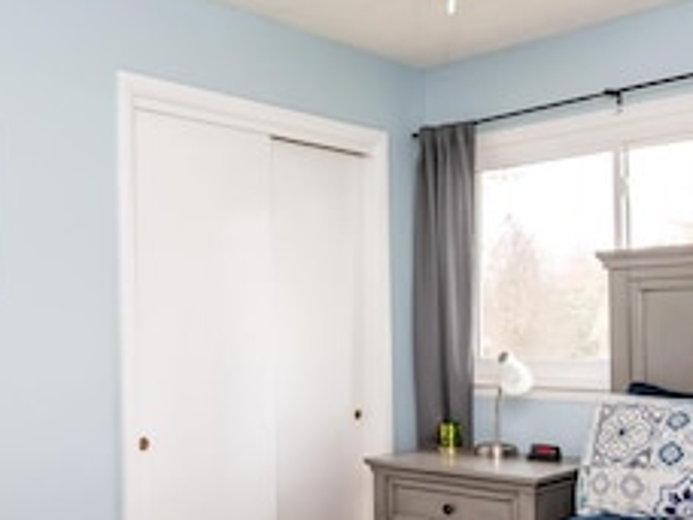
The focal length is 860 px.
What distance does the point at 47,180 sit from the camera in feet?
8.58

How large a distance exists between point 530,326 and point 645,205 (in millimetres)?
682

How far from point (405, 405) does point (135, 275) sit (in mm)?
1568

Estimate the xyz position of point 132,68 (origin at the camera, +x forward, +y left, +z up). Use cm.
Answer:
(290, 73, 64)

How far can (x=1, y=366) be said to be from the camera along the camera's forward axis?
246 centimetres

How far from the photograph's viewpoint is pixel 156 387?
116 inches

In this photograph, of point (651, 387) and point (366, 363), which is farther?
point (366, 363)

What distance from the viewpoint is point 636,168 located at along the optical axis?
11.5ft

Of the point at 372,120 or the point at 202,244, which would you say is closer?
the point at 202,244

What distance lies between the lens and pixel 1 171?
2503 mm

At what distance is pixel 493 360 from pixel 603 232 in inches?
28.3

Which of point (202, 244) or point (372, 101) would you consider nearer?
point (202, 244)

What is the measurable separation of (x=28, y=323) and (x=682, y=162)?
245cm

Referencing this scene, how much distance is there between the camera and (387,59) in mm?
3962

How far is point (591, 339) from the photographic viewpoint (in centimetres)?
357

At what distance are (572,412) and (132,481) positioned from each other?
5.89 feet

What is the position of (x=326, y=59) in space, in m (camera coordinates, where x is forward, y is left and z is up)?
(3.66, 0.10, 0.83)

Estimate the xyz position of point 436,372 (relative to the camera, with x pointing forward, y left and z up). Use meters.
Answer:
(3.82, -0.38, -0.50)

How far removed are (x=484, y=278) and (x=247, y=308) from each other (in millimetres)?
1158

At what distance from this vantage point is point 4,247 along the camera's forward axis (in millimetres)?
2497

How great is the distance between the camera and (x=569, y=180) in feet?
12.1
